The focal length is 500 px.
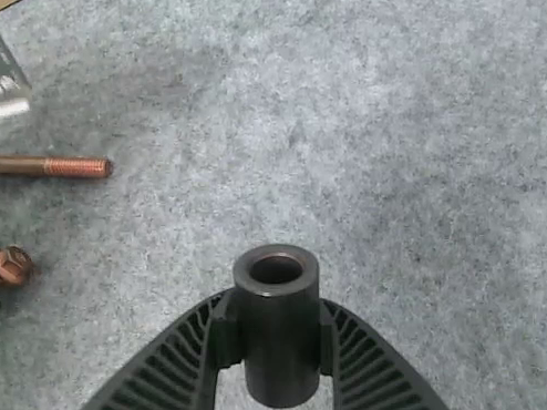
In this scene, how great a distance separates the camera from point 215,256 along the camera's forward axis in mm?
236

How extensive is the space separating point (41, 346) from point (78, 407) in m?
0.03

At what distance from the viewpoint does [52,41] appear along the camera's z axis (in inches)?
11.50

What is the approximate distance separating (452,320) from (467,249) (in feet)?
0.10

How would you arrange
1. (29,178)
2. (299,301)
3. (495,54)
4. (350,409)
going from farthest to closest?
(29,178) → (495,54) → (299,301) → (350,409)

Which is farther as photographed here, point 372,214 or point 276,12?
point 276,12

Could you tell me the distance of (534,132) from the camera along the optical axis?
22.4 centimetres

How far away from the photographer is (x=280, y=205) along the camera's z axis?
0.24 metres

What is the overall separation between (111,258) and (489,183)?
7.12 inches

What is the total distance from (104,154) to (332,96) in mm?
119

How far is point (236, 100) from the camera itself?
25.8 centimetres

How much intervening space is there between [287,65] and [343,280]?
0.11 metres

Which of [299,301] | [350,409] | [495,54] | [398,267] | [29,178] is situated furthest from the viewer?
[29,178]

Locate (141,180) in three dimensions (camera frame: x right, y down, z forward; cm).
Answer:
(-6.6, -1.2, 25.5)

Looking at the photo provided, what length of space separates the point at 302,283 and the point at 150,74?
196 mm

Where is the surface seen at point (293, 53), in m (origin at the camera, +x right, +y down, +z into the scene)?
(0.011, -0.077, 0.260)

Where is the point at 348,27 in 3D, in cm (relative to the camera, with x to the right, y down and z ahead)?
(3.8, -9.1, 25.9)

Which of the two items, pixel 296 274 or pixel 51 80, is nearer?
pixel 296 274

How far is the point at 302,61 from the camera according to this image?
258 millimetres

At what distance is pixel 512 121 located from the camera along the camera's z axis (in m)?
0.23

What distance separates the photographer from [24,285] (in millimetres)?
250

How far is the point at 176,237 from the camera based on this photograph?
0.795ft

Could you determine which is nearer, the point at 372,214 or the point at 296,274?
the point at 296,274
